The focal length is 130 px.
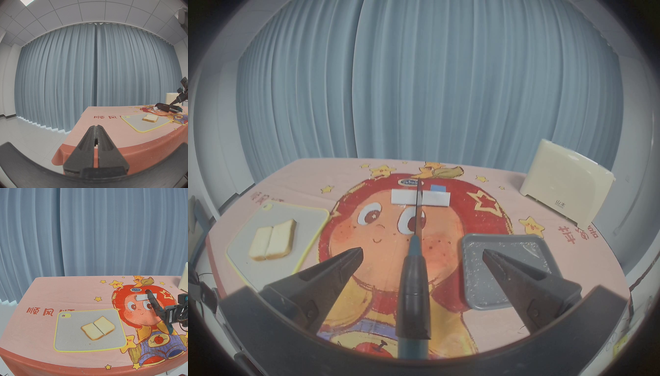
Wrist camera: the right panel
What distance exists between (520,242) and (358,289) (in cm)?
24.9

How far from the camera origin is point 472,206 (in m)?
0.259

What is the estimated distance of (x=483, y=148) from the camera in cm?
88.4

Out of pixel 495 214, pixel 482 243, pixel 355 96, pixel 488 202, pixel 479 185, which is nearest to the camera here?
pixel 482 243

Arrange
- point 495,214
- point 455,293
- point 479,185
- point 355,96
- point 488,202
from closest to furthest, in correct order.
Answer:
1. point 455,293
2. point 495,214
3. point 488,202
4. point 479,185
5. point 355,96

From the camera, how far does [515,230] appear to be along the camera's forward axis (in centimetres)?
20.1

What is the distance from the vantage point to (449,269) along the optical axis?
14.6 centimetres

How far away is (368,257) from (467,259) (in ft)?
0.441

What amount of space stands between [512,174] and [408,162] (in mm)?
392

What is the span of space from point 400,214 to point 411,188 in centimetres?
8.9

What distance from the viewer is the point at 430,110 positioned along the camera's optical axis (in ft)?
2.550

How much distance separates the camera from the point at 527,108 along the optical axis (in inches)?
26.61

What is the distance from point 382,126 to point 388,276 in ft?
3.076

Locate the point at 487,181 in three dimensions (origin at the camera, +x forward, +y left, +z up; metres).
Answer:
(0.366, -0.196, 0.022)

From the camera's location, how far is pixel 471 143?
0.877 metres

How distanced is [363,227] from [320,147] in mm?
1246

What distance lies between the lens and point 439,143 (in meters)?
0.892

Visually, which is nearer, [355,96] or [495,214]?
[495,214]

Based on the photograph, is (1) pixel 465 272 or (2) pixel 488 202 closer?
(1) pixel 465 272

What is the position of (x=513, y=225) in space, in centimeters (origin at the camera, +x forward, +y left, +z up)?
(21.4, -17.4, -7.2)

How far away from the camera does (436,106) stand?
29.91 inches

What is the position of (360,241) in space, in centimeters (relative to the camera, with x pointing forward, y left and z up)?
(17.4, 9.6, -8.2)

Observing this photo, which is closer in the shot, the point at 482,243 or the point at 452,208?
the point at 482,243
